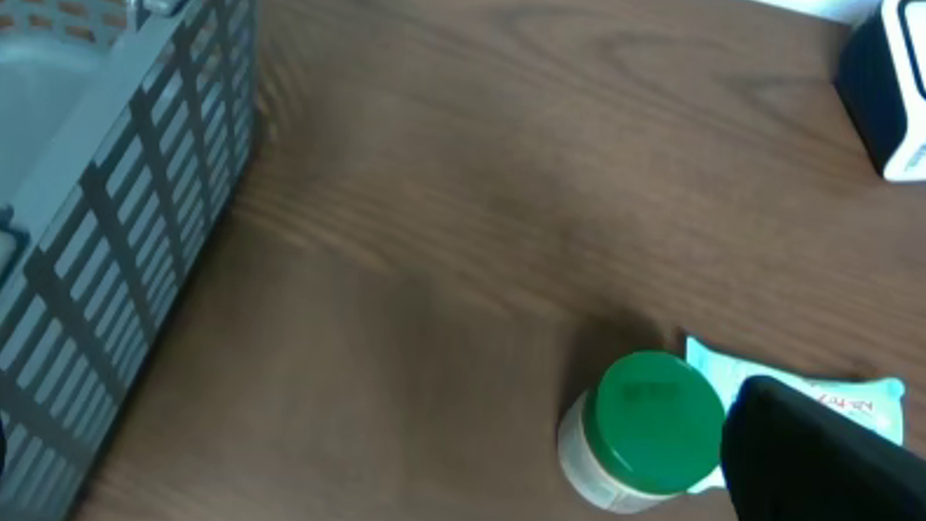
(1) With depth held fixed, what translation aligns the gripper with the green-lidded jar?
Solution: Right by 5.5 in and down by 8.5 in
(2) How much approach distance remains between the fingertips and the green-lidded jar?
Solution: 8.0 in
